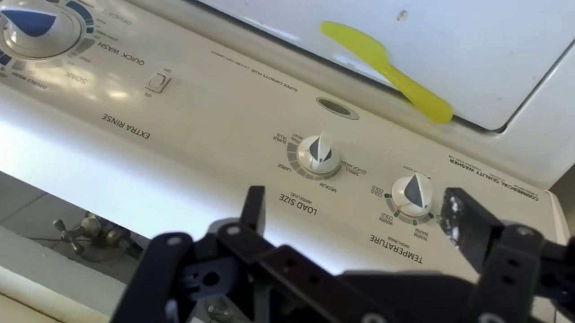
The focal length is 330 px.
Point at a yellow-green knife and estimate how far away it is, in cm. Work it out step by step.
Location: (387, 67)
Edges: (331, 22), (451, 118)
Apparent size = √((451 - 331)² + (118 - 22)²) = 154 px
True size ≈ 16.7 cm
Distance from the camera = focal length × true size / apparent size = 330 × 16.7 / 154 = 35.8 cm
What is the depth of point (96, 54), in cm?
31.2
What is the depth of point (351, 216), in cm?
29.4
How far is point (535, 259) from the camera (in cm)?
9.3
